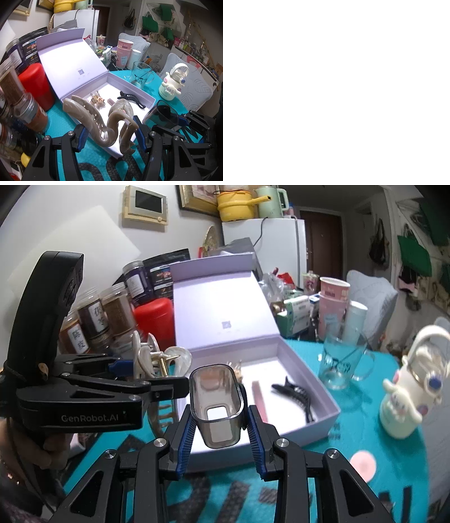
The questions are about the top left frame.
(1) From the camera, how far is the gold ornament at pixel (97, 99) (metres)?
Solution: 0.270 metres
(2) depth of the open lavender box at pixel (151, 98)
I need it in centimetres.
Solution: 28.2 centimetres
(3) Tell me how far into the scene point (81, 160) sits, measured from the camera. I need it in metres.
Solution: 0.162 metres
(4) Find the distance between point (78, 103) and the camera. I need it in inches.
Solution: 3.8 inches
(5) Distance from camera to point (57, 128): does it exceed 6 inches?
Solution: yep
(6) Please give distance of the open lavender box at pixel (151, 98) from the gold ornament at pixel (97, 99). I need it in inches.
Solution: 7.4 inches
